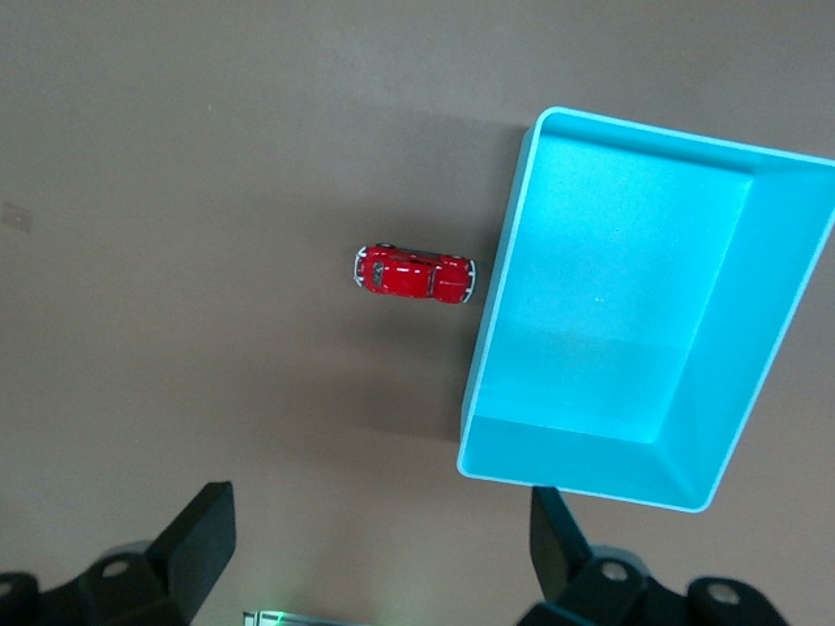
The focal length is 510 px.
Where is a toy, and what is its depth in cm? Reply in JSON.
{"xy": [414, 271], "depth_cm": 46.1}
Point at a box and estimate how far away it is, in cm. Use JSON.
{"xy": [615, 471], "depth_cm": 50.8}
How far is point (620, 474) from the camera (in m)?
0.505
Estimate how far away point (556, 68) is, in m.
0.443
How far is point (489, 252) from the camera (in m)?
0.496
